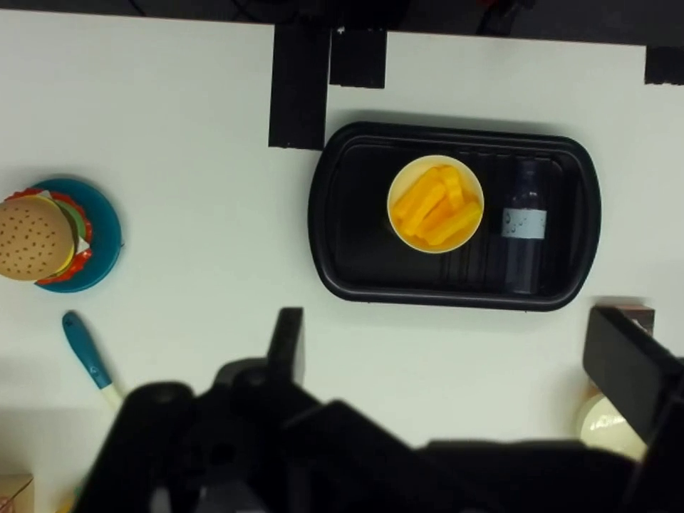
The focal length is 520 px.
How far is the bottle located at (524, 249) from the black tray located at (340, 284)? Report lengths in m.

0.173 m

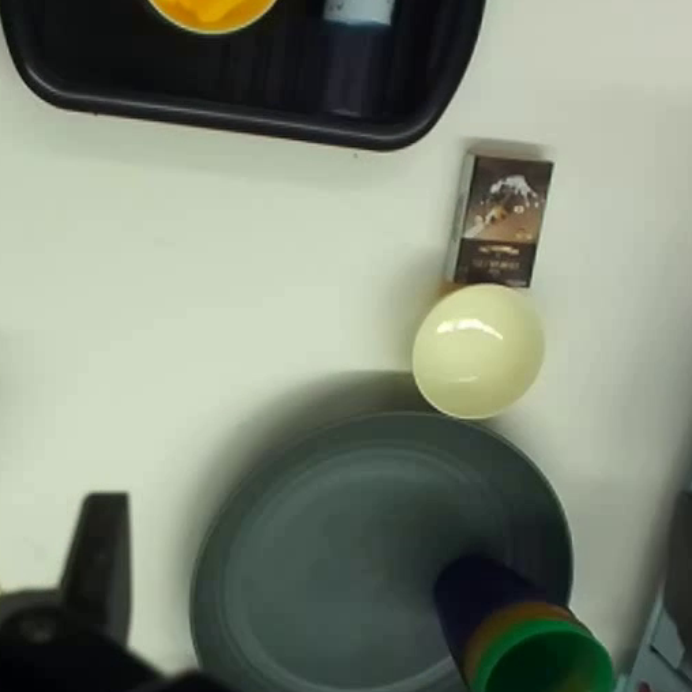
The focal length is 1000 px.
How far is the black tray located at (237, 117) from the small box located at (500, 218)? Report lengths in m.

0.170 m

